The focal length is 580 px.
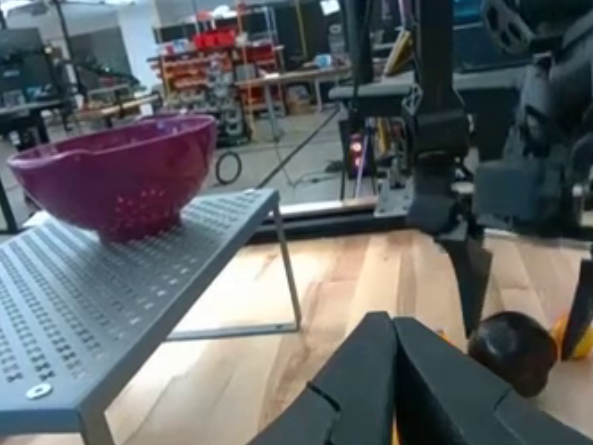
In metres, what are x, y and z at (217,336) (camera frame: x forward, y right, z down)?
(0.564, -0.076, 0.111)

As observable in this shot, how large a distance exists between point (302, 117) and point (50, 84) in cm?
179.7

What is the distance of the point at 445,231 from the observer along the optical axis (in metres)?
0.422

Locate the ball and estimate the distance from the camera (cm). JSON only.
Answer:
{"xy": [513, 349], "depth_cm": 35.3}

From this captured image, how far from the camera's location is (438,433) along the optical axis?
2.86 inches

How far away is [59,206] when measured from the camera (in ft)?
1.336

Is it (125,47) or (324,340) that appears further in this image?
(125,47)

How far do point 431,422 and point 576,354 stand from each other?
0.389 m

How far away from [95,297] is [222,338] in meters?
0.235

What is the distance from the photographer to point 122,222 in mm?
423

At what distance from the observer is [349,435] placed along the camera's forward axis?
62mm

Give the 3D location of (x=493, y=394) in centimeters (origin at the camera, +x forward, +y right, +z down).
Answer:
(7.1, 2.5, 2.2)

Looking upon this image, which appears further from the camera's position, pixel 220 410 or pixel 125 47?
pixel 125 47

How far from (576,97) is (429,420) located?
0.314 meters

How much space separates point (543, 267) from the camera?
567 mm

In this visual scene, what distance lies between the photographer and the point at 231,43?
440.1cm

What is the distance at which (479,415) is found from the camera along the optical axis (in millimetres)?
66

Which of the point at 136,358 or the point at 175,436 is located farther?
the point at 175,436
